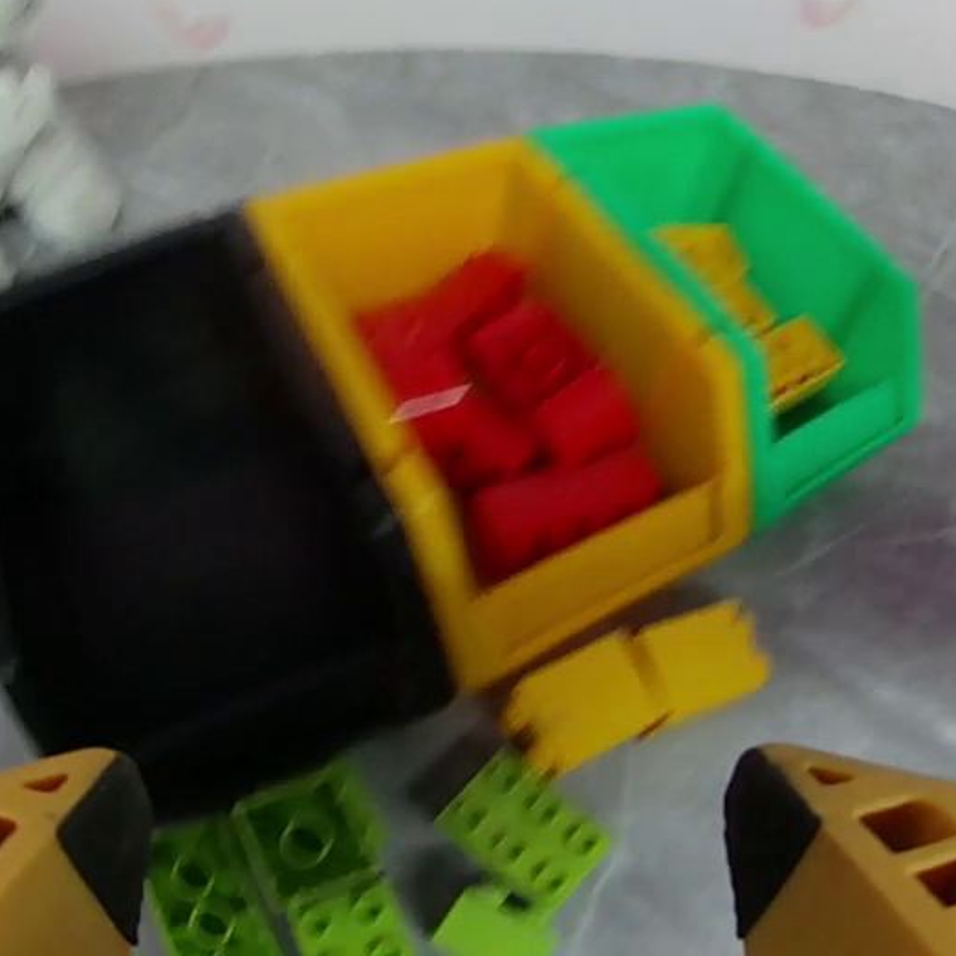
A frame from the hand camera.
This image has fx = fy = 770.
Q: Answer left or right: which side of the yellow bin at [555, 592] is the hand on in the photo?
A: left
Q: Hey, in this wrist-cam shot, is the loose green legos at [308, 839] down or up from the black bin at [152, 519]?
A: down
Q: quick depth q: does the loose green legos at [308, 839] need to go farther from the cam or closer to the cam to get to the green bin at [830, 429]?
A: farther
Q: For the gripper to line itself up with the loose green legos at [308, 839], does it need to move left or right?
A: left
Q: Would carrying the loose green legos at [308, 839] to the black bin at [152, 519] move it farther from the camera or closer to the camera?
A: farther
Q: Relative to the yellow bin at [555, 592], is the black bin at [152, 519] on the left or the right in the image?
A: left
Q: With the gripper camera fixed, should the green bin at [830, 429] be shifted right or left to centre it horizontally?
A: left
